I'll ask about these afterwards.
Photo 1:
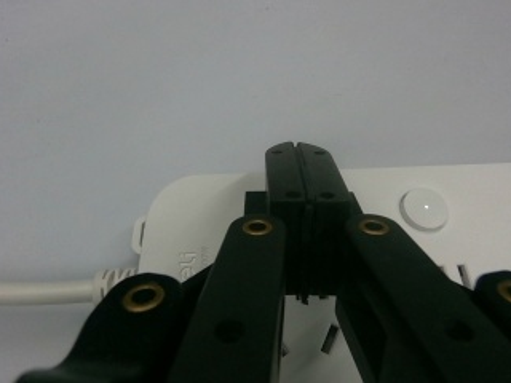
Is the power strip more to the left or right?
right
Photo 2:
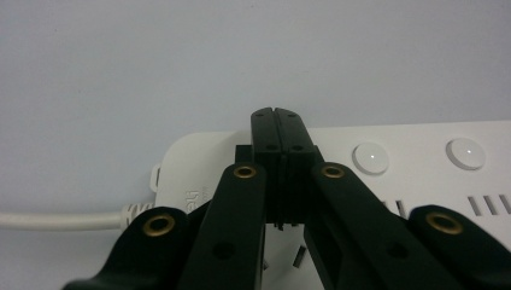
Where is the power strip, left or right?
right
